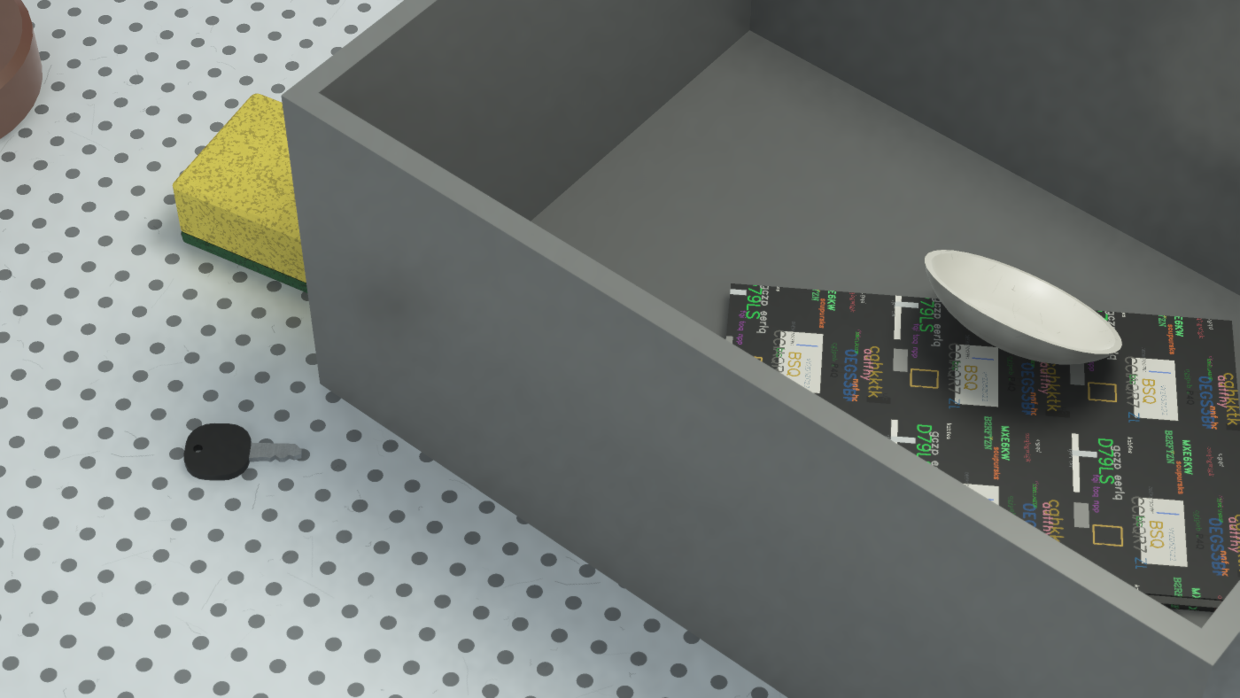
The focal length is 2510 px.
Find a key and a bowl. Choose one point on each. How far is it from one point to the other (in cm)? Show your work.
Key: pixel (229, 452), depth: about 104.0 cm
Bowl: pixel (1019, 310), depth: about 107.9 cm
Difference in the image plane: about 33.9 cm
Depth difference = 107.9 - 104.0 = 3.9 cm
Straight-line distance = sqrt(difference in the image plane^2 + depth difference^2) = sqrt(33.9^2 + 3.9^2) = 34.1 cm
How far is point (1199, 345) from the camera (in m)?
1.07
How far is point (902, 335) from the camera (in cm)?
107.3
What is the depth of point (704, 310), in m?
1.09
